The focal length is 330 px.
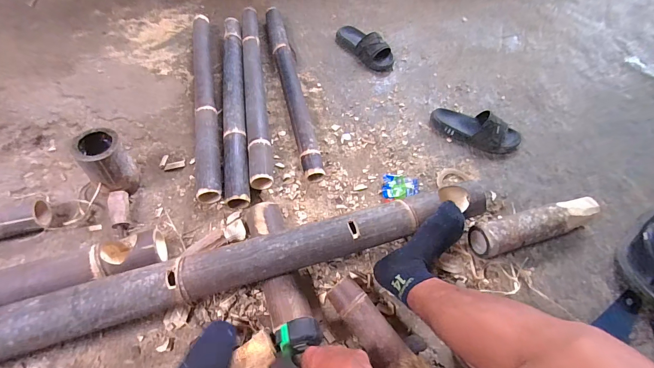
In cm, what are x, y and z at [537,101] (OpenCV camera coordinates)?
(66.0, -26.0, 102.0)

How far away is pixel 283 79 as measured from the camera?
97.9 cm

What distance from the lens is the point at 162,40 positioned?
3.580 ft

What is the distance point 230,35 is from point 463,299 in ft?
3.354

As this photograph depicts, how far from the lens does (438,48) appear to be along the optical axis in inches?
45.87

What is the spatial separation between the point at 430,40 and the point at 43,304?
1.285 metres

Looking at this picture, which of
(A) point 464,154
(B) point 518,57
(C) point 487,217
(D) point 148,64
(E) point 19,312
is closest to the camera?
(E) point 19,312

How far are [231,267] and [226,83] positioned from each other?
1.803ft

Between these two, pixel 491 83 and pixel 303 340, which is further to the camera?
pixel 491 83

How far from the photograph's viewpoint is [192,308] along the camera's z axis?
2.171 ft

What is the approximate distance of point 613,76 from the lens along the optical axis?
3.570 feet

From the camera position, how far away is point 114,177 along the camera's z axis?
0.713 m

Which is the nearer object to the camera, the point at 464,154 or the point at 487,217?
the point at 487,217

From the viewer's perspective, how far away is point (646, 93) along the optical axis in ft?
3.510

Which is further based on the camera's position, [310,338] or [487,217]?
[487,217]

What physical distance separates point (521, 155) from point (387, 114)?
0.392m

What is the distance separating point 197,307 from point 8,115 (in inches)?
30.27

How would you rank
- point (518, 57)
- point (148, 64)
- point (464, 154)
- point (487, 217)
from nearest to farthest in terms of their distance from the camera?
point (487, 217) → point (464, 154) → point (148, 64) → point (518, 57)

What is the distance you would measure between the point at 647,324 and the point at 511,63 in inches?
33.33

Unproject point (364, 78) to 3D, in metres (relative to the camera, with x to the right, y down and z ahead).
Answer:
(0.123, -0.341, 1.052)

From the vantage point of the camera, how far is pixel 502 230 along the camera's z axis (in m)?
0.726

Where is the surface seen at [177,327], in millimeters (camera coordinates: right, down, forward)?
(-296, 282, 642)

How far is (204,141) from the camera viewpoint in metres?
0.812
